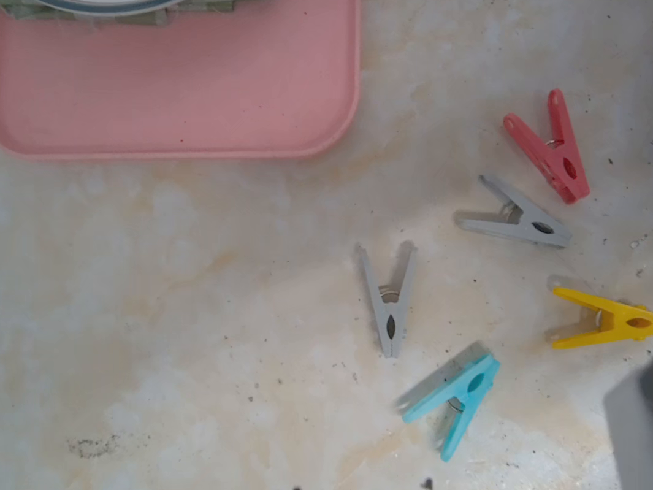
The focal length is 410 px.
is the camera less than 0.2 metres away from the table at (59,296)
No.
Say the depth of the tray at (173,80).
It's about 0.248 metres away.
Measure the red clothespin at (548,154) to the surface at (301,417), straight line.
About 0.183 metres, straight-line.
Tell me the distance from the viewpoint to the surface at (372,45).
Around 0.237 metres.
